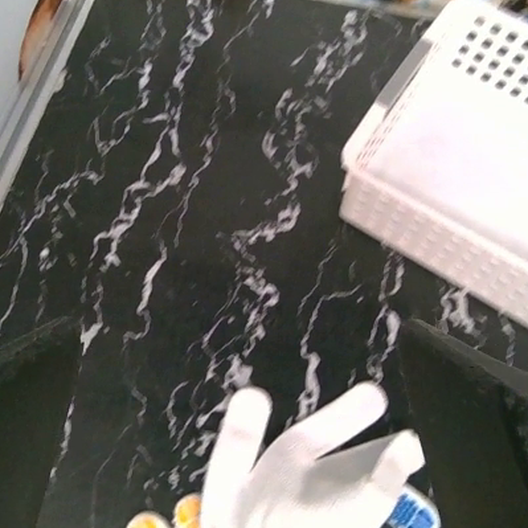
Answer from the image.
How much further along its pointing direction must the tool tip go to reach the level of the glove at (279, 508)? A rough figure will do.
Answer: About 1cm.
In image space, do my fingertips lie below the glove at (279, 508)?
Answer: No.
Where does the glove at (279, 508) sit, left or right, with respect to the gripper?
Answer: Pretty sure it's right.
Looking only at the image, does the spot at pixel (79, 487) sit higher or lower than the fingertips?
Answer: The spot at pixel (79, 487) is lower in the image.
